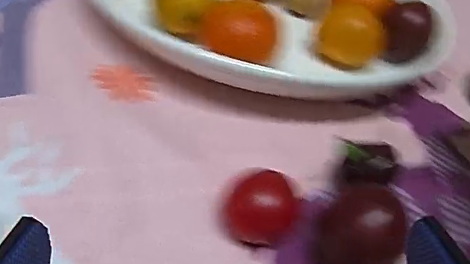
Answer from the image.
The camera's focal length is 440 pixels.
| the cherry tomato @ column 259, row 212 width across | 0.029 m |
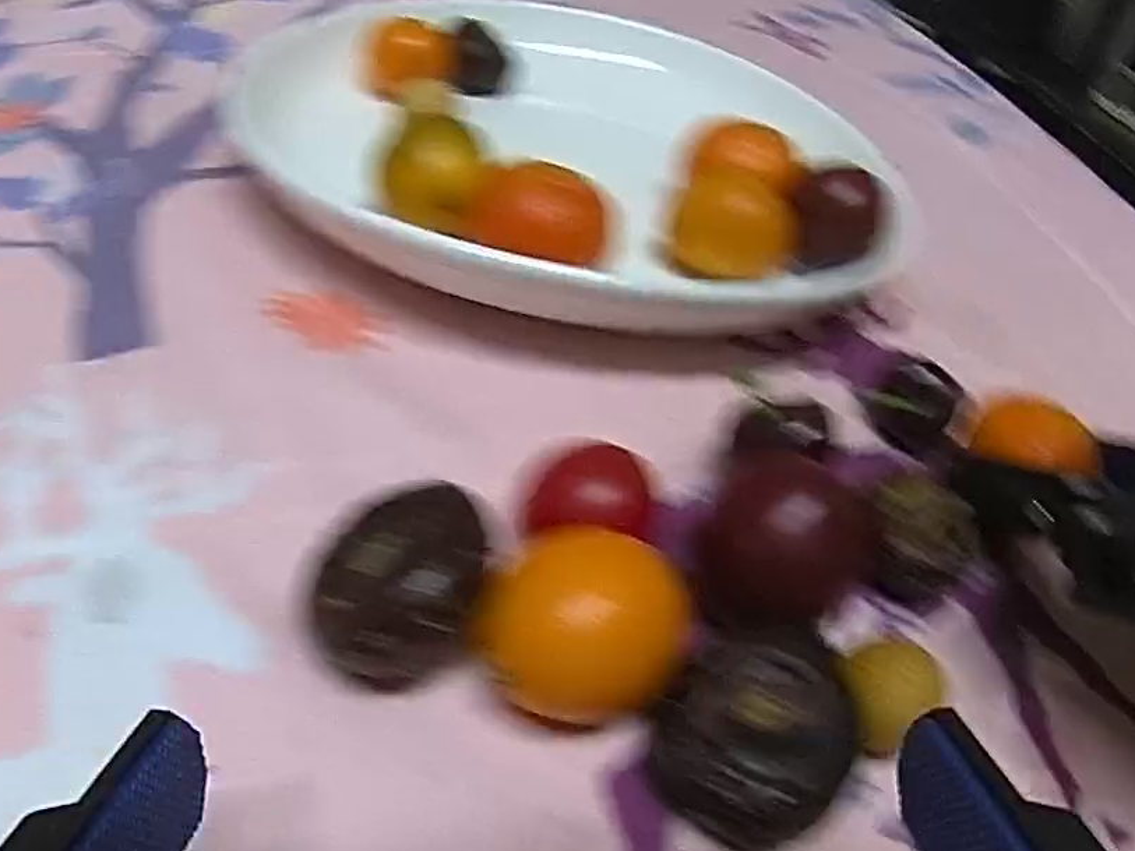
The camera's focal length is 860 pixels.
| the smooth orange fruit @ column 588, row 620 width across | 0.038 m |
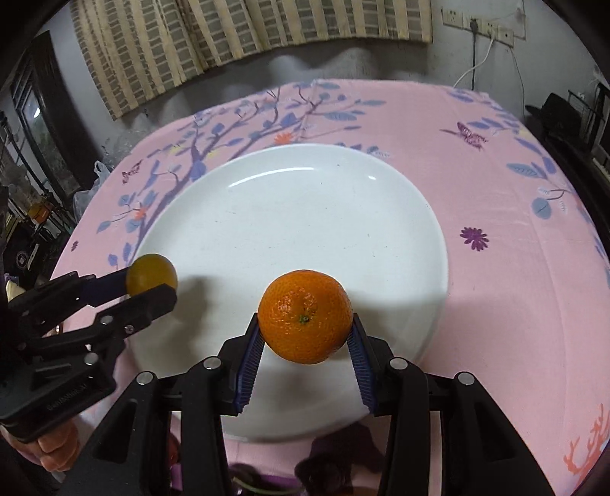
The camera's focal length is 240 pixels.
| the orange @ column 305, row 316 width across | 0.043 m |
